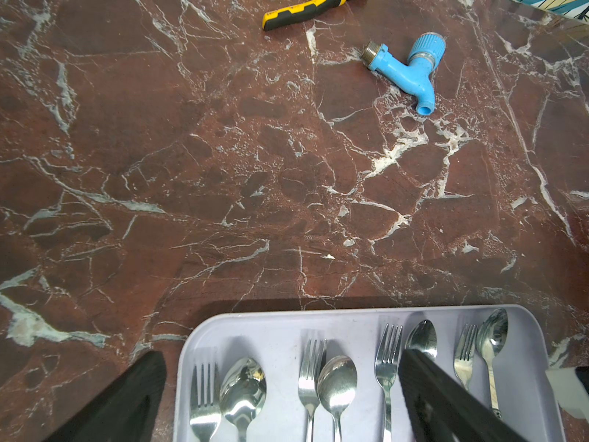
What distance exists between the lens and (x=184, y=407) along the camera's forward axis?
0.610 feet

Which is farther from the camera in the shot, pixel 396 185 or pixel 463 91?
pixel 463 91

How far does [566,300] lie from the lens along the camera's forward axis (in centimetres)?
33.3

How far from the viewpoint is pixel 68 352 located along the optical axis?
0.178m

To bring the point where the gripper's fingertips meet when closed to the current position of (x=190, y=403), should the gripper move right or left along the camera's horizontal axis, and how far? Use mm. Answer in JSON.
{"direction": "left", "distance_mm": 76}

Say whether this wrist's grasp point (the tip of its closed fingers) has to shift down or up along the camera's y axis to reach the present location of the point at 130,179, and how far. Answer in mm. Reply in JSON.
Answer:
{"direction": "up", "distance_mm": 85}

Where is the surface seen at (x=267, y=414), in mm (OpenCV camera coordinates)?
(-23, 150, 206)

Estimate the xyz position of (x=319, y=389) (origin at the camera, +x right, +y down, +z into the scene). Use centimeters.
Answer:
(2.1, 13.4, 21.3)

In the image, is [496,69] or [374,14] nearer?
[374,14]

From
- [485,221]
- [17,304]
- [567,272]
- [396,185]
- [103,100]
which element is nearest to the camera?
[17,304]

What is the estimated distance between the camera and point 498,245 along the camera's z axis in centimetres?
32.0

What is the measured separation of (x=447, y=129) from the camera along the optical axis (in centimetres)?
33.7

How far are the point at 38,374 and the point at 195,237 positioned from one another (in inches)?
5.56

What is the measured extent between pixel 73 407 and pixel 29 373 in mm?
39

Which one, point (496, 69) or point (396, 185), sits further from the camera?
point (496, 69)

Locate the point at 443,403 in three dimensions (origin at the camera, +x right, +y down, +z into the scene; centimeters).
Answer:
(4.3, 4.9, 7.4)

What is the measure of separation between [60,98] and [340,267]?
299 mm

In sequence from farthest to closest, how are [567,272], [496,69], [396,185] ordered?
[496,69], [567,272], [396,185]

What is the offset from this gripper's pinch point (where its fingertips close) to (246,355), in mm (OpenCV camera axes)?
(-37, 58, 115)

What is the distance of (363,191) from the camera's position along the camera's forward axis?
281 millimetres

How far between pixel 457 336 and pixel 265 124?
294 mm

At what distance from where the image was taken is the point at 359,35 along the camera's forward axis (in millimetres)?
328

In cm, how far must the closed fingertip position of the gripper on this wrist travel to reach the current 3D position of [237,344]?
13.2

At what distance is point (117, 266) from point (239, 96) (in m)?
0.193

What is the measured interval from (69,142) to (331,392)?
304mm

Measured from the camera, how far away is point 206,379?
0.635 ft

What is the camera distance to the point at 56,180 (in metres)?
0.197
